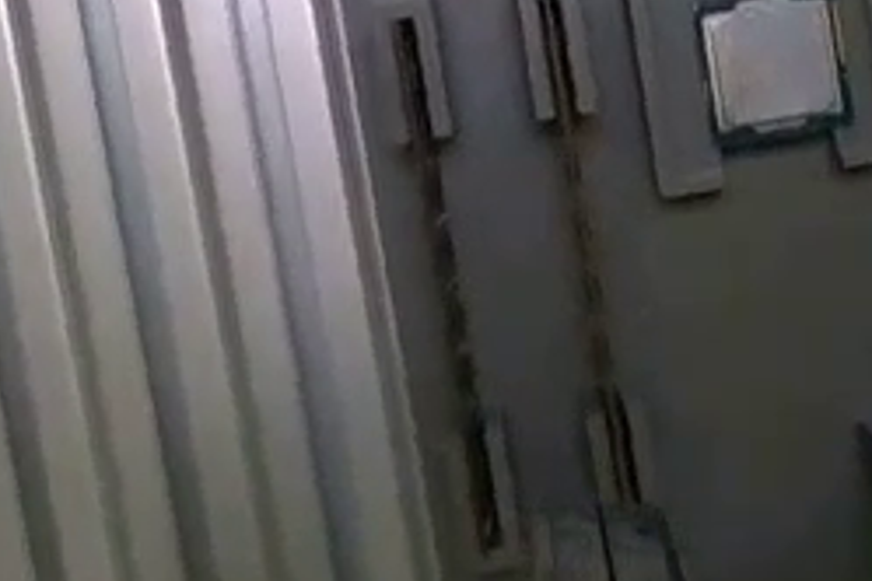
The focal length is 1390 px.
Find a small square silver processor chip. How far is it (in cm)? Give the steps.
Position in the image: (772, 47)
Edges: (707, 74), (839, 53)
Span in pixels = sqrt((839 - 707)^2 + (74 - 53)^2) = 134 px
Actual span ≈ 3.4 cm
Depth = focal length * actual span / span in pixels = 1390 * 3.4 / 134 = 35.3 cm
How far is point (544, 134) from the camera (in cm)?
35.9
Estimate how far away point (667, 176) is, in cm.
35.4
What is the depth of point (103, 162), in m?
0.365
